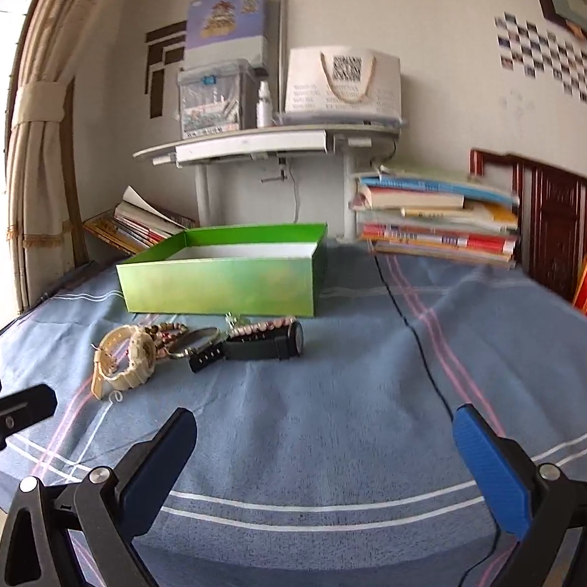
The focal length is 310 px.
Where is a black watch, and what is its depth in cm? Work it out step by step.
Position in the image: (268, 340)
Opposite edges: (243, 326), (248, 360)
Span in pixels = √((248 − 243)² + (360 − 326)²) = 34 px
Physical span ≈ 3.3 cm
Depth = focal length × physical span / span in pixels = 310 × 3.3 / 34 = 30.1 cm
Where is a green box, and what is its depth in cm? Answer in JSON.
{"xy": [257, 270], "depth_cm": 33.4}
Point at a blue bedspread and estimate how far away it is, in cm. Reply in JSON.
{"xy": [323, 513], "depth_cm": 15.1}
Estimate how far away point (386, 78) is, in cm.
48.1
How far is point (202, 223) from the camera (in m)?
0.67
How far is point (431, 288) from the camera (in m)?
0.43
